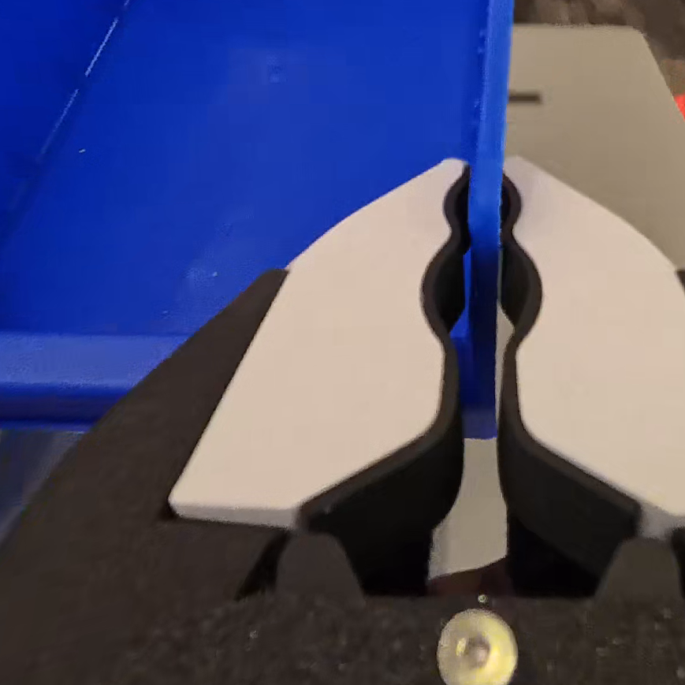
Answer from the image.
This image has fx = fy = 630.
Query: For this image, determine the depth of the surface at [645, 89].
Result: Roughly 55.0 cm.
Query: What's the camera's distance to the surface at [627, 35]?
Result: 62.8 cm.
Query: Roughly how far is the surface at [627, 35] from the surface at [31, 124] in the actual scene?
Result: That's roughly 63.1 cm.
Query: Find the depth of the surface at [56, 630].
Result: Depth: 6.7 cm.
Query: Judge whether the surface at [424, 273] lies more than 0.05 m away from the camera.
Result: Yes.
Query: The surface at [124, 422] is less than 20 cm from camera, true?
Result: Yes.
